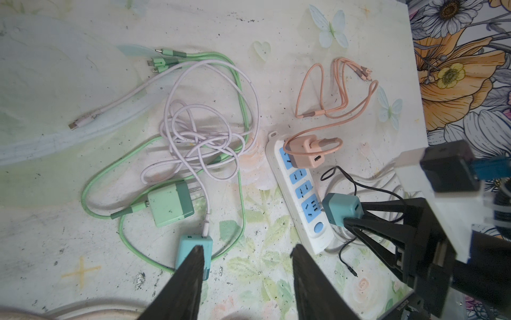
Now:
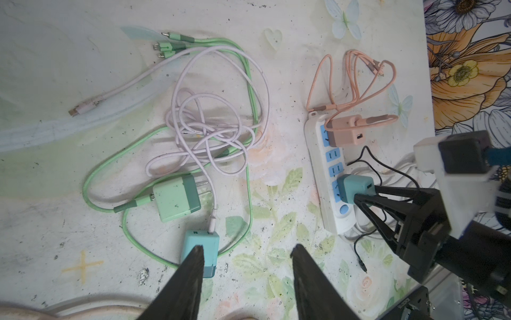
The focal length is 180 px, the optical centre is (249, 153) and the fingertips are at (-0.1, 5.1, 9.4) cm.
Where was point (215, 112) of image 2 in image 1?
[207, 121]
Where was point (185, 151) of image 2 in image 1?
[178, 159]
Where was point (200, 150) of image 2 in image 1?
[193, 158]
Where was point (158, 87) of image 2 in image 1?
[152, 100]
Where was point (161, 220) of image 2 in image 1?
[156, 225]
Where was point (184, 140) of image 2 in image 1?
[177, 148]
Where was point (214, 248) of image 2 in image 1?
[207, 251]
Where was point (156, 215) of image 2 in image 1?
[151, 221]
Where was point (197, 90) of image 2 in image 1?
[189, 101]
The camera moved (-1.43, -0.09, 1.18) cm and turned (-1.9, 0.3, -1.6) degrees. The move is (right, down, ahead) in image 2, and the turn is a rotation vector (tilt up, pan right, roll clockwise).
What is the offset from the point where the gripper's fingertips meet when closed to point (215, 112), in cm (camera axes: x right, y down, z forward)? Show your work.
Same point in image 1: (207, 121)
Lens distortion: small
Without the rotation = (207, 121) rotated by (1.9, -0.3, 1.6) degrees = (207, 114)
Parallax in x = 207 - 215 = -8 px, too small to triangulate
Estimated depth ~ 25.1 cm
Right of the camera ~ -4.7 cm
Down from the camera ~ -5.4 cm
Offset = (right, down, depth) - fingertips = (-4.7, -5.4, 25.1) - (-0.1, 5.1, 9.4) = (-4.6, -10.5, 15.7) cm
Between the fingers? no
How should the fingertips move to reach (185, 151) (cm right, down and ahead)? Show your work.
Same point in image 1: (178, 159)
Lens distortion: small
Without the rotation = (178, 159) rotated by (1.9, -0.3, 1.6) degrees = (177, 151)
Parallax in x = 177 - 185 = -8 px, too small to triangulate
Estimated depth ~ 23.1 cm
Right of the camera = (x - centre x) * depth / focal length = (185 - 249) * 23.1 / 180 = -8.2 cm
Down from the camera = (y - centre y) * depth / focal length = (151 - 153) * 23.1 / 180 = -0.3 cm
Offset = (right, down, depth) - fingertips = (-8.2, -0.3, 23.1) - (-0.1, 5.1, 9.4) = (-8.1, -5.4, 13.7) cm
Between the fingers? no
